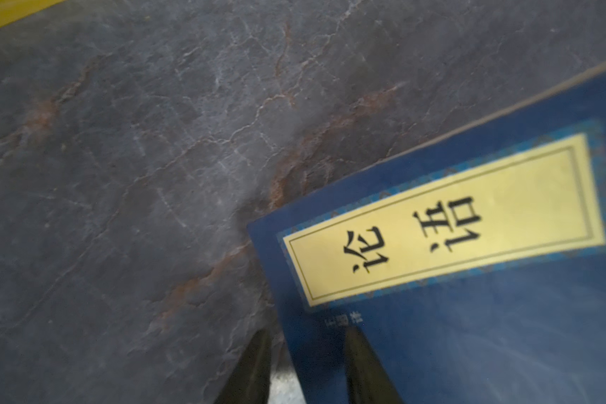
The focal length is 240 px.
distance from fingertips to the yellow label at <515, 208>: 0.083 m
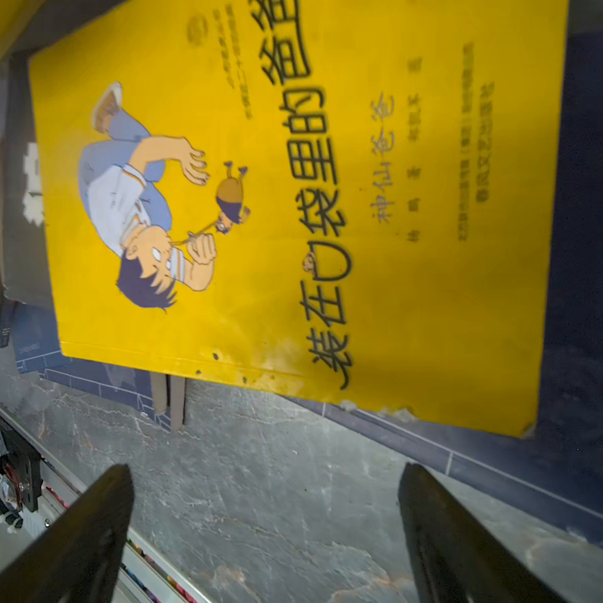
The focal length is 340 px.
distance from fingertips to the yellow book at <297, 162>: 0.093 m
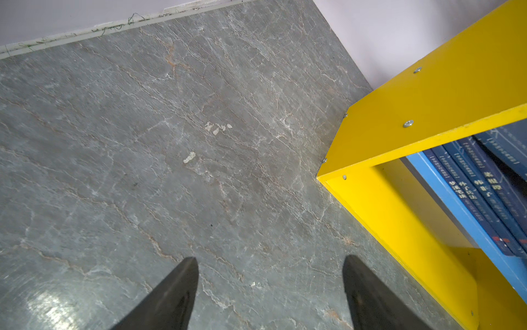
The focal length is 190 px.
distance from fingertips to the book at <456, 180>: 0.231 m
